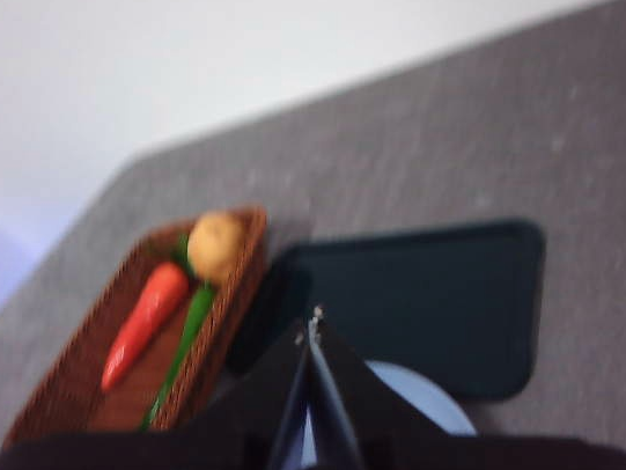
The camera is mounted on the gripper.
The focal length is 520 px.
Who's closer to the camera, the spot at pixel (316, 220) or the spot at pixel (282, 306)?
The spot at pixel (282, 306)

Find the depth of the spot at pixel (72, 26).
~86.8 cm

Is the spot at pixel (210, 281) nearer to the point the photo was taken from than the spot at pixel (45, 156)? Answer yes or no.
Yes

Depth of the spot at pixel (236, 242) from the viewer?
~50.6 cm

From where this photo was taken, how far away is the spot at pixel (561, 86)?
~53.4 cm

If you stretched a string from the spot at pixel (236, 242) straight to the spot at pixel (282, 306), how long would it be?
~7.6 cm

